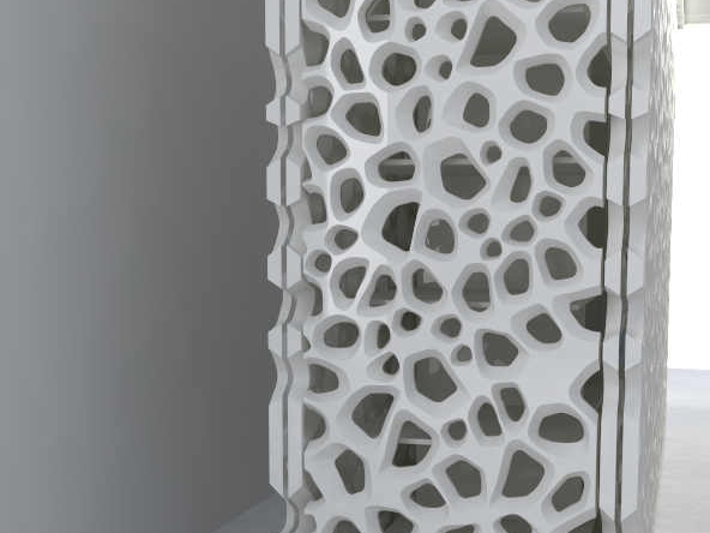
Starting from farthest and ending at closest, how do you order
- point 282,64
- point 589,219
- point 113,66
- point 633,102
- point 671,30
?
1. point 671,30
2. point 589,219
3. point 113,66
4. point 282,64
5. point 633,102

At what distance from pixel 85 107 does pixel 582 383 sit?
236cm

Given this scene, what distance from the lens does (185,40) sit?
5.31m

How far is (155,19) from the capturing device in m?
5.03

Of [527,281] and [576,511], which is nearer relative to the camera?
[576,511]

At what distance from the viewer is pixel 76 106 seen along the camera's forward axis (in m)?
4.40

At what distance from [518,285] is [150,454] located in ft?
6.30

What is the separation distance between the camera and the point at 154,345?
501 centimetres

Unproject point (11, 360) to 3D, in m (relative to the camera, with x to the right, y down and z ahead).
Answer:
(-1.26, 0.35, 3.98)

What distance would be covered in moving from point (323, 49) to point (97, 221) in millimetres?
1336

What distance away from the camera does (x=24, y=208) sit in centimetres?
407

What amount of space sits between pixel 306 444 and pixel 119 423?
1333 millimetres

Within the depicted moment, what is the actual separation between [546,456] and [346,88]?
54.3 inches

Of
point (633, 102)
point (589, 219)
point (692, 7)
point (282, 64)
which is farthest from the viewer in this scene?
point (692, 7)

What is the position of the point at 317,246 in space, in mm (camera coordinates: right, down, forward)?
(-126, -65, 3608)

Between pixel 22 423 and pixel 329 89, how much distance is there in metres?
1.71

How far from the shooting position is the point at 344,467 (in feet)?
13.5

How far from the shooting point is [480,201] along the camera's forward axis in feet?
11.3

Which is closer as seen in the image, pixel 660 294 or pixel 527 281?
pixel 527 281

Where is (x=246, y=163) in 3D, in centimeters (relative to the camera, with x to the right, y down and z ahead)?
(-60, -57, 603)

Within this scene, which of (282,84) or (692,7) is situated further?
(692,7)

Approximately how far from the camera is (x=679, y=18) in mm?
7633

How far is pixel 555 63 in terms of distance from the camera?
3393mm
